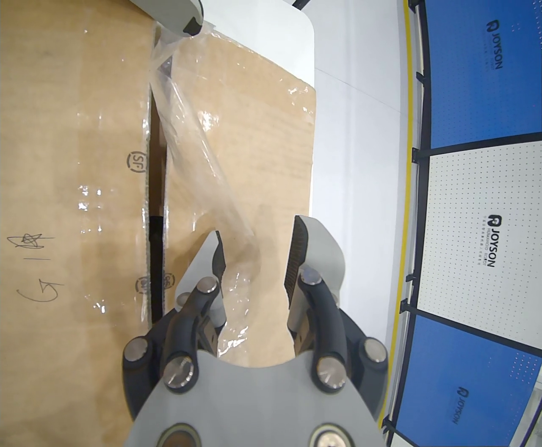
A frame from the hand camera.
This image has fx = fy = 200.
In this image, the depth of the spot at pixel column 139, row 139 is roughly 3.5 inches.
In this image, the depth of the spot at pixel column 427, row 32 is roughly 63.1 inches.
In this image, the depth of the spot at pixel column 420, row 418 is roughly 73.0 inches.
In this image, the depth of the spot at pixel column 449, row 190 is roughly 64.5 inches.
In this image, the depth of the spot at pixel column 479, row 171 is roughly 56.9 inches.
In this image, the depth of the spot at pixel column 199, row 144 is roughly 4.5 inches.
